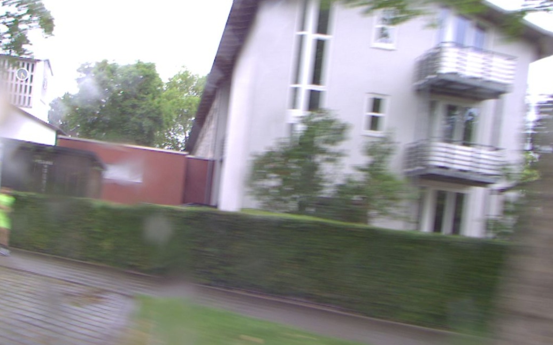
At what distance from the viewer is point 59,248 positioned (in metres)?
12.3

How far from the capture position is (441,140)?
56.1 ft

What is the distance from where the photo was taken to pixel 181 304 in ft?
25.4

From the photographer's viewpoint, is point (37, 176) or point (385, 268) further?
point (37, 176)

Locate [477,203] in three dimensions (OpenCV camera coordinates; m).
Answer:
(6.86, 1.08, 19.07)

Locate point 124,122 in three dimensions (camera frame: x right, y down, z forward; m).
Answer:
(-13.89, -4.44, 47.67)

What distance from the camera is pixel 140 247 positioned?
36.5ft

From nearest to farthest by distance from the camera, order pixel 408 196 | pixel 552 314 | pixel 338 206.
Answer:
pixel 552 314 < pixel 338 206 < pixel 408 196

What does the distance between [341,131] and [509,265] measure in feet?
20.5

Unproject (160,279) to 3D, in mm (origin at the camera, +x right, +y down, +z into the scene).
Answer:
(-2419, 2127, 10687)

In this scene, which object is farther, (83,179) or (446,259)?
(83,179)

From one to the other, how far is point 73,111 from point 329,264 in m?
44.5

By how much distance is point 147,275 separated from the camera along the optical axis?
10929 millimetres

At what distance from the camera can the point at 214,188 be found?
2773 cm

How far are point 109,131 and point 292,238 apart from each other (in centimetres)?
4554

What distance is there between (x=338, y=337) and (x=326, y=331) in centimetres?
32

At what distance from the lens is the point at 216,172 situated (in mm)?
27820

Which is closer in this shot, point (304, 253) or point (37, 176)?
point (304, 253)

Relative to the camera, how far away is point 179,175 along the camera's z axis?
26.4 m

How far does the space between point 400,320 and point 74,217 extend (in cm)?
778

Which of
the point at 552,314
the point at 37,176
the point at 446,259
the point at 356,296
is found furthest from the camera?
the point at 37,176

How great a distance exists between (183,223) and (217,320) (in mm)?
4120

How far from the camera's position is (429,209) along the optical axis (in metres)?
18.7
